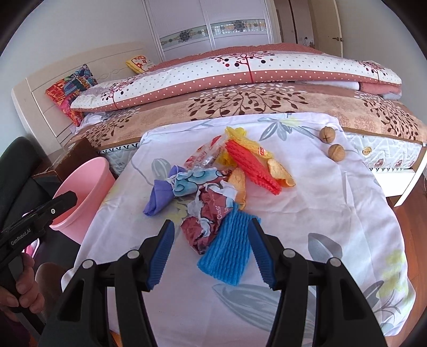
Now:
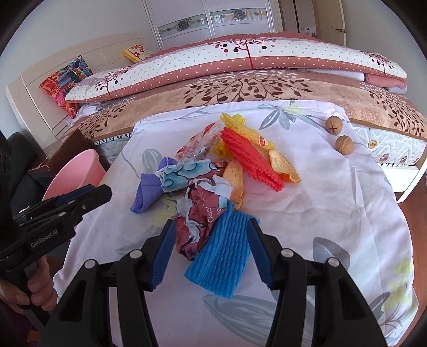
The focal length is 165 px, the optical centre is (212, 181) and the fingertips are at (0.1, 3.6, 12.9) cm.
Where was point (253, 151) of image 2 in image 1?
[254, 160]
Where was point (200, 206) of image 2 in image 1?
[210, 206]
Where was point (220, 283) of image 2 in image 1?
[228, 272]
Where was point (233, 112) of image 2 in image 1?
[235, 125]
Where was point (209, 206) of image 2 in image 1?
[218, 205]
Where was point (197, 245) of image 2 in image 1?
[208, 239]
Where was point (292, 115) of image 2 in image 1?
[289, 127]
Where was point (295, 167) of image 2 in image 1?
[291, 174]
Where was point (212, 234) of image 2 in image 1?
[221, 229]
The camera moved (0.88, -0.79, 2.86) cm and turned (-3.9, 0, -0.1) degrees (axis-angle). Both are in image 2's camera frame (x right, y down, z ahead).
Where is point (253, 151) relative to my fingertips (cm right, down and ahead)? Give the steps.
In image 1: (254, 160)
Lens distortion: small
With the camera's turn undone = (254, 160) rotated by (3.9, 0, 0.1) degrees = (255, 149)
Parallax in x = 255 - 253 = 2 px, too small to triangulate
Depth ≈ 17.8 cm
Right of the camera ≈ 4.7 cm
Down from the camera ≈ -3.4 cm
Offset = (right, down, depth) - fingertips = (4.7, -3.4, 17.8) - (0.1, 3.6, 12.9) = (4.6, -7.0, 4.9) cm
Would the fingertips close on that exact spot? no
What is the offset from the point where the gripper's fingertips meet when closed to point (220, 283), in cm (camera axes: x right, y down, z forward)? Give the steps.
In image 1: (228, 272)
Lens distortion: too large to triangulate
Depth ≈ 12.0 cm
Right of the camera ≈ 0.7 cm
Down from the camera ≈ 8.6 cm
Offset = (right, down, depth) - fingertips = (0.7, 8.6, 12.0) - (0.1, 3.6, 12.9) = (0.6, 5.0, -0.9) cm
Would the fingertips close on that exact spot? no
